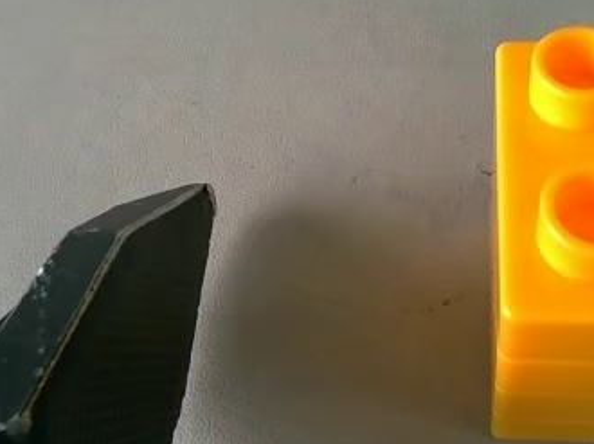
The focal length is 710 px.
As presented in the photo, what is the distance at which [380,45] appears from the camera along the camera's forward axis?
11.8 centimetres

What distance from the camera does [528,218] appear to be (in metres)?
0.064

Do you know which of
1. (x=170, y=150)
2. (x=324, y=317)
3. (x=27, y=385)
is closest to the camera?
(x=27, y=385)

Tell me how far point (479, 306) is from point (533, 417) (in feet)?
0.059

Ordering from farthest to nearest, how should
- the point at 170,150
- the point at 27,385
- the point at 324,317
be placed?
1. the point at 170,150
2. the point at 324,317
3. the point at 27,385

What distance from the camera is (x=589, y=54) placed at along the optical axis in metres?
0.069

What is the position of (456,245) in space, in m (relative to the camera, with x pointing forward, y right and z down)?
(0.096, 0.022, 0.003)

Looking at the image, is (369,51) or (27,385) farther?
(369,51)

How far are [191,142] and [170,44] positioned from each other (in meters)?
0.024

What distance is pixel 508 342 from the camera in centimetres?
6.4

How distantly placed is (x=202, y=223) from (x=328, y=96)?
32 millimetres

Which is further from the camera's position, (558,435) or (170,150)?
(170,150)

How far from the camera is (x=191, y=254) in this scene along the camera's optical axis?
0.095 metres

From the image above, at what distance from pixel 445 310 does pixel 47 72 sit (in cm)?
8.3

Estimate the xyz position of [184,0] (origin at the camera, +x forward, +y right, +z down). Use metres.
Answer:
(0.134, -0.021, -0.042)

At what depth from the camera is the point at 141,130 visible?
119 millimetres

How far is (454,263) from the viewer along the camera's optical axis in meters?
0.095

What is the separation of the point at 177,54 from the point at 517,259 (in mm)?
82

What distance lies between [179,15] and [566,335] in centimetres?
9.7

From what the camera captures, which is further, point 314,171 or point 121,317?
point 314,171

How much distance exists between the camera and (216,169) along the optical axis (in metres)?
0.112

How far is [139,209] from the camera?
0.292 feet

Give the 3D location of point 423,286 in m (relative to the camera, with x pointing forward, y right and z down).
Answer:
(0.095, 0.017, 0.009)
